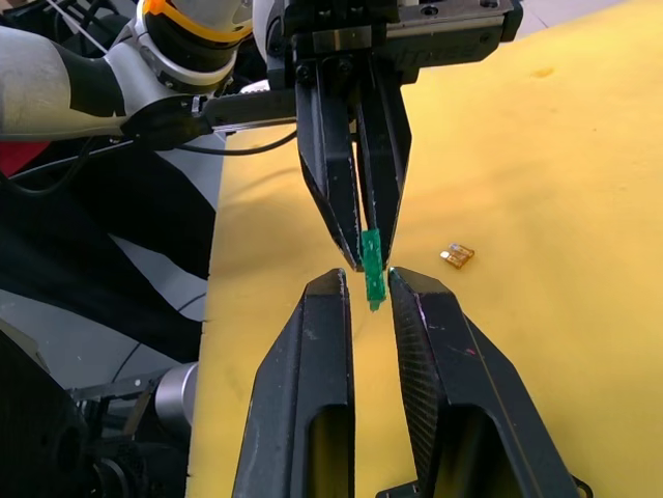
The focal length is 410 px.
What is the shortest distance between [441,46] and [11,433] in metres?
0.30

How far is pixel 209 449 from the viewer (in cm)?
26.6

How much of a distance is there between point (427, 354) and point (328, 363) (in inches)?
0.64

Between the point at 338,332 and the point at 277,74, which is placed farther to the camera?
the point at 277,74

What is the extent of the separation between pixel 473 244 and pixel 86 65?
0.30m

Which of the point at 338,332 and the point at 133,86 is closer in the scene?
the point at 338,332

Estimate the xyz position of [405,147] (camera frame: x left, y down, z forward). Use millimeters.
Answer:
(-21, -30, 121)

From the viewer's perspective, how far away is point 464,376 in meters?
0.06

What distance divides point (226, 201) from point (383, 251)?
0.33 m

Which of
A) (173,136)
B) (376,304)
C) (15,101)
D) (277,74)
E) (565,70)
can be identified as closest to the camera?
(376,304)

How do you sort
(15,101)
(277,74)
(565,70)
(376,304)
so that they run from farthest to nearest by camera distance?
(565,70) > (15,101) > (277,74) > (376,304)

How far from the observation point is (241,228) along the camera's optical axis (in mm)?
382

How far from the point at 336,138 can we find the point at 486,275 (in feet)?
0.65

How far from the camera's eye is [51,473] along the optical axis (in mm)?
259

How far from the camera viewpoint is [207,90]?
282 mm

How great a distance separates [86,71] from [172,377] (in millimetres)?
323

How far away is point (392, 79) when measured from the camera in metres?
0.14

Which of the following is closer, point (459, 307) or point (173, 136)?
point (459, 307)

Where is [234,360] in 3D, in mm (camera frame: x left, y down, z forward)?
(74, 84, 299)

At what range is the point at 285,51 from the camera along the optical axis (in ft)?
0.47

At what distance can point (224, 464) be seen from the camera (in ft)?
0.84

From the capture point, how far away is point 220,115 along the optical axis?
0.16 m

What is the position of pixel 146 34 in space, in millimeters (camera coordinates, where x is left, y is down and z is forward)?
(121, -137, 255)
